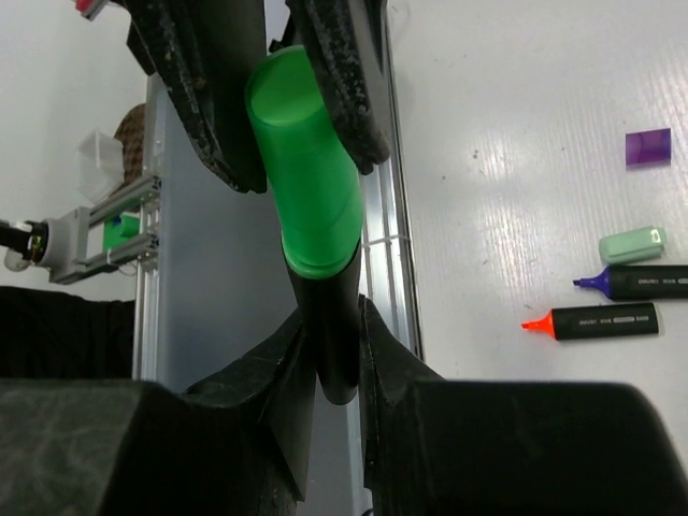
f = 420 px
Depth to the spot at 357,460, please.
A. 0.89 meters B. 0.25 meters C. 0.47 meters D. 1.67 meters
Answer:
C
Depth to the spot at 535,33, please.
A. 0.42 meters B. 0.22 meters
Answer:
A
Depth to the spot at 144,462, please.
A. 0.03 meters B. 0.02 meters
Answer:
A
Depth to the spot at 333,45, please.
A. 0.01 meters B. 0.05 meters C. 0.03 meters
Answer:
B
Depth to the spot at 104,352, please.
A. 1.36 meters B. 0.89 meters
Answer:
B
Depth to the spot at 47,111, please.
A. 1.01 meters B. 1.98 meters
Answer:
B
